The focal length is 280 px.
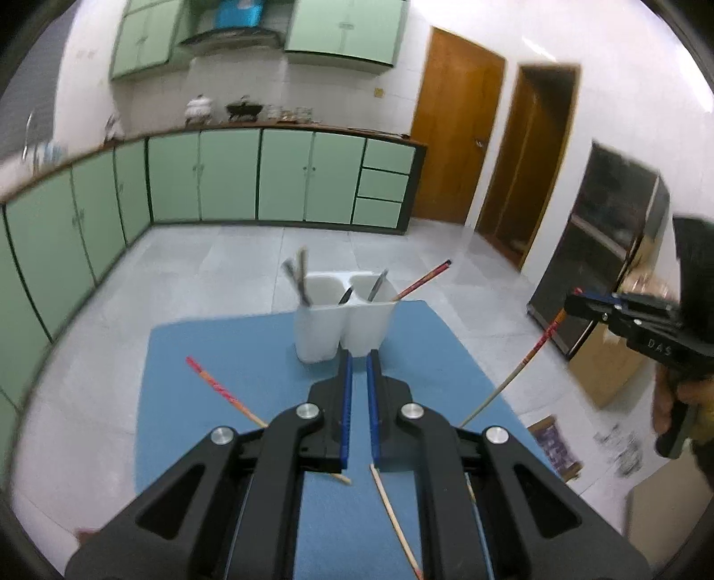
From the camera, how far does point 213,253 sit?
1565mm

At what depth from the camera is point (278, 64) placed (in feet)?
5.338

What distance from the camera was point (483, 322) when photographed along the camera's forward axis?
1.451 m

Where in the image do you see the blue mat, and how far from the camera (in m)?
(250, 348), 0.415 m

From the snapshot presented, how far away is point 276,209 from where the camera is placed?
1930 millimetres

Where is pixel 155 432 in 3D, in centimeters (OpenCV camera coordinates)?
(-27.1, 18.6, 25.5)

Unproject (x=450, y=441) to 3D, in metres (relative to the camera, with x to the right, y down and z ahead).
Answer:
(0.024, 0.039, 0.061)

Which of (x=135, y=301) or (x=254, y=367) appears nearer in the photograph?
(x=254, y=367)

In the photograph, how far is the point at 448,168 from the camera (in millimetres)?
2475

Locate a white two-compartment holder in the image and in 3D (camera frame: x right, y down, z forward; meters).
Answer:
(344, 321), at (-0.020, 0.040, 0.380)

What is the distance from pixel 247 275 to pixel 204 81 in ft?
6.110

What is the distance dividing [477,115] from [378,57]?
4.240 feet

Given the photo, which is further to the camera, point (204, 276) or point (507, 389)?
point (204, 276)

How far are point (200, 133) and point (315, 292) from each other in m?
1.850

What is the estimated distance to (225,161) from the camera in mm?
1618

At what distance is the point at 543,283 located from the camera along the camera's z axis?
145.0 centimetres

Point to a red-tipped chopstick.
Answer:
(518,368)

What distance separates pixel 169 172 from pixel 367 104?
68.12 inches

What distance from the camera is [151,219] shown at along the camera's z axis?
67.20 inches

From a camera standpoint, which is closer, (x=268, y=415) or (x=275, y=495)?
(x=275, y=495)

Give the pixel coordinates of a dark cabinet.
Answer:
[598, 267]
